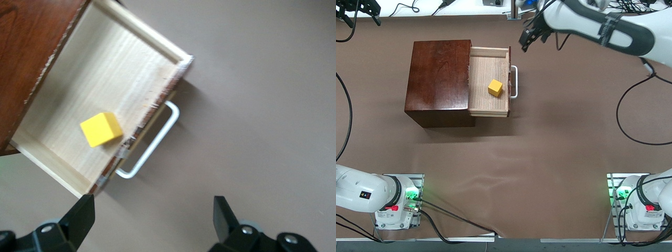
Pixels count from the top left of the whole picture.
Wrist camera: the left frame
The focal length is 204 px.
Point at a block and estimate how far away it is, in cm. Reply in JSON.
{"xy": [102, 129], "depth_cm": 35.7}
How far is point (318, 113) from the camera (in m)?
0.440
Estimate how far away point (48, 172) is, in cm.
37.9
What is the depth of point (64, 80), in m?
0.410
